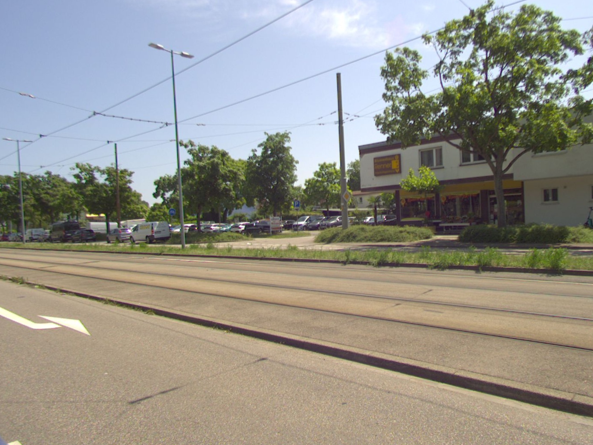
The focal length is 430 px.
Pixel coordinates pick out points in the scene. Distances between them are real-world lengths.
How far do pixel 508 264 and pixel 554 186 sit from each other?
19.6m

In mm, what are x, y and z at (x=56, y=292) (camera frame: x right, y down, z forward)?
(-6189, 1766, 11631)

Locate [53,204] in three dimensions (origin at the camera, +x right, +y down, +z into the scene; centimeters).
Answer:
(-3169, -228, 5907)

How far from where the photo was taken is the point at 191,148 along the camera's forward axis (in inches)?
1663

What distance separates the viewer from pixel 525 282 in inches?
344

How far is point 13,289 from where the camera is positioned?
12941 millimetres

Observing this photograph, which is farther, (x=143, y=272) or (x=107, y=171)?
(x=107, y=171)

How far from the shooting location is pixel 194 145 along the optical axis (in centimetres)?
4249

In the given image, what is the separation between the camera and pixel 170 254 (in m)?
21.4

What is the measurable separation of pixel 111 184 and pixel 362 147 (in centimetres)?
3350

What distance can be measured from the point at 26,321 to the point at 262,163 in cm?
3422

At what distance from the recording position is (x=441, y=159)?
29441 mm

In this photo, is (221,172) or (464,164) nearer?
(464,164)

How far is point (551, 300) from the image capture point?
22.1ft

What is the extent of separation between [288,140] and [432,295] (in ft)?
115

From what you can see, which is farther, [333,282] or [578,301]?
[333,282]

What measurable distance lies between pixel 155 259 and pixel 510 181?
2264 cm

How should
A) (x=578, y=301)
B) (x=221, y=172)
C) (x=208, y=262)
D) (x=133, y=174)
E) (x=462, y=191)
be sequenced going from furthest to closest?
(x=133, y=174) → (x=221, y=172) → (x=462, y=191) → (x=208, y=262) → (x=578, y=301)

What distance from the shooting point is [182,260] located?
758 inches

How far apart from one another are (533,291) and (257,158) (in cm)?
3775

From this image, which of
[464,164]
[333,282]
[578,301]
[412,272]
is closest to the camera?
[578,301]

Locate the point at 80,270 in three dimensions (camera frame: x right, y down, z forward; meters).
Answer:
(-8.24, 1.81, 17.16)

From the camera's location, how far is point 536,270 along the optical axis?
942 cm
